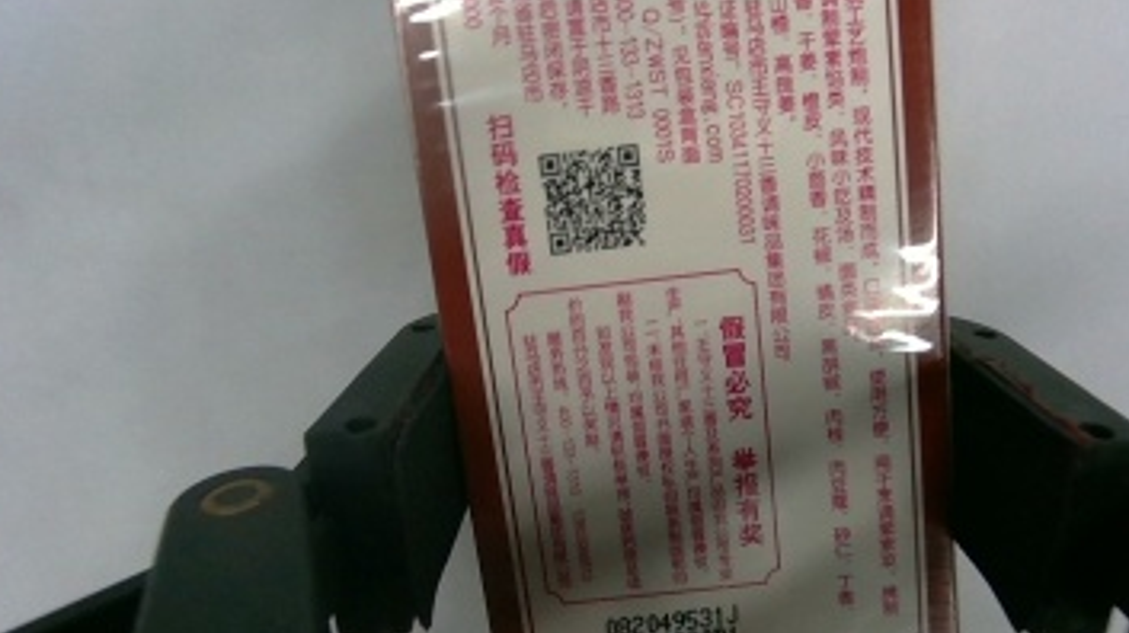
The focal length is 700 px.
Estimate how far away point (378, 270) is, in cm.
10.7
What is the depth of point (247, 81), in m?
0.102
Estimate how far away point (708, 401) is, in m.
0.074
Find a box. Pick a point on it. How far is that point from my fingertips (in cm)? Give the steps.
Where the fingertips would meet: at (689, 363), depth ≈ 11.4 cm
Box: at (670, 81), depth ≈ 6.9 cm
Forward = object depth − fingertip depth = 6.9 − 11.4 = -4.5 cm
Right of the fingertips ≈ -0.6 cm
Down from the fingertips ≈ -3.1 cm
Straight-line distance = √(forward² + right² + down²) = √((-4.5)² + (-0.6)² + (-3.1)²) = 5.5 cm
